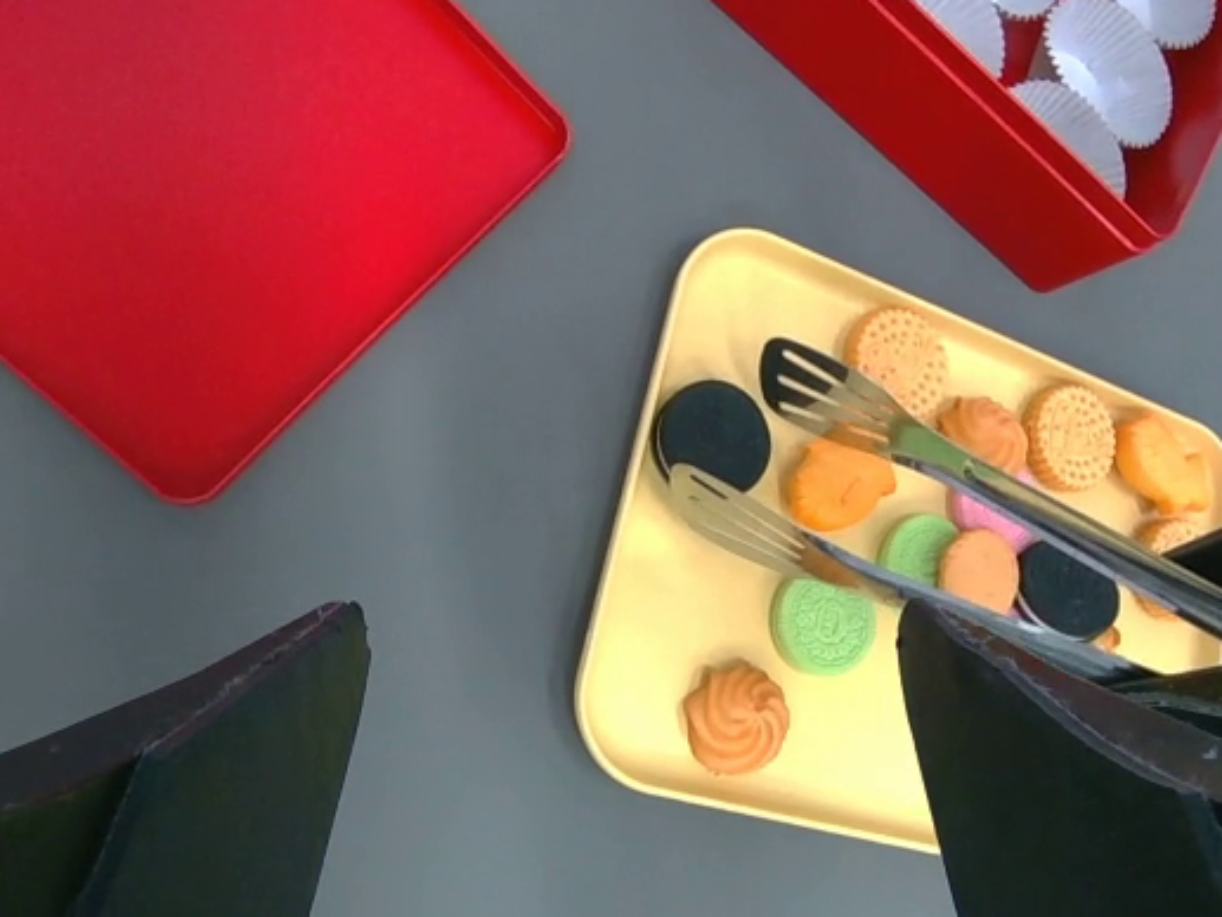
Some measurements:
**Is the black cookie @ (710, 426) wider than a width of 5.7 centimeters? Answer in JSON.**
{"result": false}

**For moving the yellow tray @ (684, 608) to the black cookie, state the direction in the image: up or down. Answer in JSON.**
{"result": "up"}

